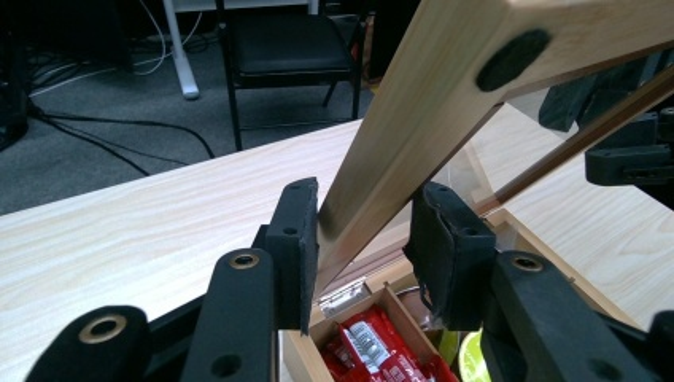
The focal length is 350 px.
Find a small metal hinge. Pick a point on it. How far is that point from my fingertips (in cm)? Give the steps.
Where the fingertips would meet: at (366, 214), depth ~ 11.4 cm
Small metal hinge: at (355, 292), depth ~ 25.0 cm
Forward = object depth - fingertip depth = 25.0 - 11.4 = 13.6 cm
Right of the fingertips ~ 0.4 cm
Down from the fingertips ~ 6.5 cm
Total distance = sqrt(forward**2 + right**2 + down**2) = sqrt(13.6**2 + 0.4**2 + 6.5**2) = 15.1 cm
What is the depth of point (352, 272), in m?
0.253
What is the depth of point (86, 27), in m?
1.395
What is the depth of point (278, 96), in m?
1.676
